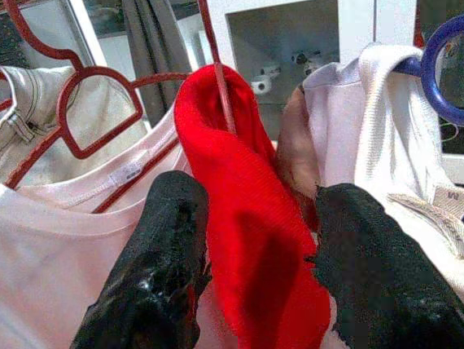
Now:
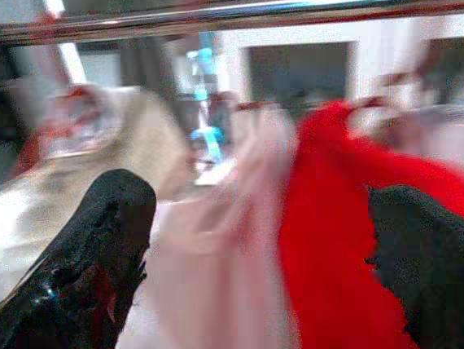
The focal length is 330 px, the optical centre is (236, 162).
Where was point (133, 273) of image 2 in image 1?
on the gripper
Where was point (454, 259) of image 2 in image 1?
on the gripper
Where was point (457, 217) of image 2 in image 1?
on the gripper
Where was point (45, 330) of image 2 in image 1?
on the gripper
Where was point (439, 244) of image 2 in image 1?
on the gripper
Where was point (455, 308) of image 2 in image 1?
on the gripper
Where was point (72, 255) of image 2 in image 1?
on the gripper
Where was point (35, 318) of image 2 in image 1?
on the gripper
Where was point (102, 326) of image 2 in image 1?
on the gripper
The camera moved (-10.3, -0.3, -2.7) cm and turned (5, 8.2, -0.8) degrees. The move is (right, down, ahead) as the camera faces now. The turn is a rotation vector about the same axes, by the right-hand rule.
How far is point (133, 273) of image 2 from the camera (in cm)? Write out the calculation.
Same point in image 1: it moves with the camera, so can't triangulate
Depth ≈ 8.2 cm
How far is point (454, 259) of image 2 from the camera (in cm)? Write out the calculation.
Same point in image 1: it moves with the camera, so can't triangulate
Depth ≈ 6.7 cm
